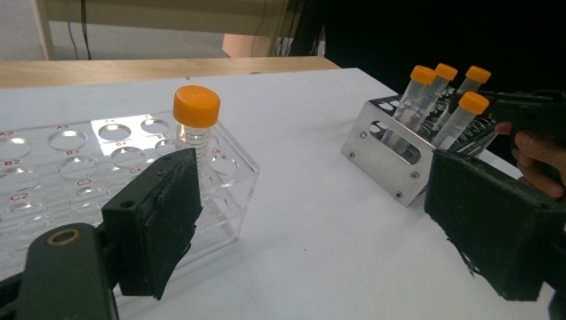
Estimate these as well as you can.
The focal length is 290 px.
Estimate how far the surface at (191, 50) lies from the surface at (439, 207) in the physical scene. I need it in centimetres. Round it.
228 centimetres
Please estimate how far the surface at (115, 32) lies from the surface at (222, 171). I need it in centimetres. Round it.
231 centimetres
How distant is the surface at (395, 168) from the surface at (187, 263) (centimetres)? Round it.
23 centimetres
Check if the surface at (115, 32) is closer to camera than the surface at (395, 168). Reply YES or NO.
NO
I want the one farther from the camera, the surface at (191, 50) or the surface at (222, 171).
the surface at (191, 50)
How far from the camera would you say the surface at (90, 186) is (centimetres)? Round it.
13 centimetres
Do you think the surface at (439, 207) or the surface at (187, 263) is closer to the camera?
the surface at (439, 207)
